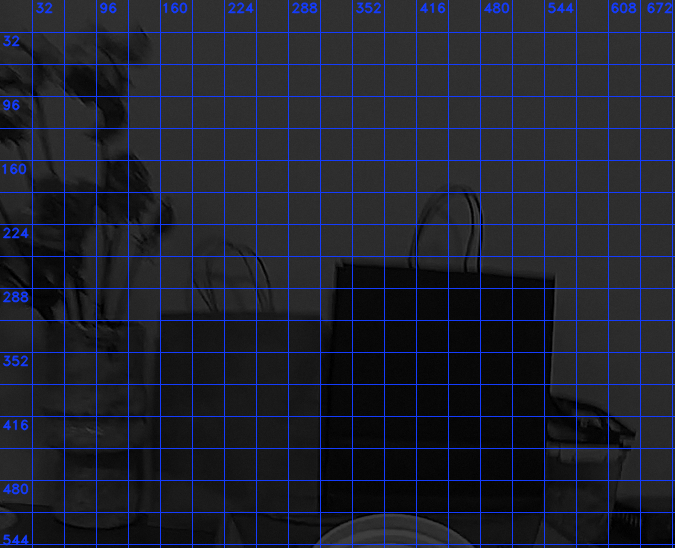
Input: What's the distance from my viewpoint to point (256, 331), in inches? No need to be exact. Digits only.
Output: 35
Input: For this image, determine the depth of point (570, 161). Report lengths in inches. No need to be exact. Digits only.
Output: 38
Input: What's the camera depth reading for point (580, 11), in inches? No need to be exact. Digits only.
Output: 38
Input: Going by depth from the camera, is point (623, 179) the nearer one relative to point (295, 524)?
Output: No.
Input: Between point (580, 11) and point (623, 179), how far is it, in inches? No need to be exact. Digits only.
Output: 10
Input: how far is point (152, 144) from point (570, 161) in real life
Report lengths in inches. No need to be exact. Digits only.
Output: 22
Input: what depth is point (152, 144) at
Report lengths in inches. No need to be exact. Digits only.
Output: 37
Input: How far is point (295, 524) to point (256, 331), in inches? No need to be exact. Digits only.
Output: 10
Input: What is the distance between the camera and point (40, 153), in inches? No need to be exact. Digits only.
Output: 37
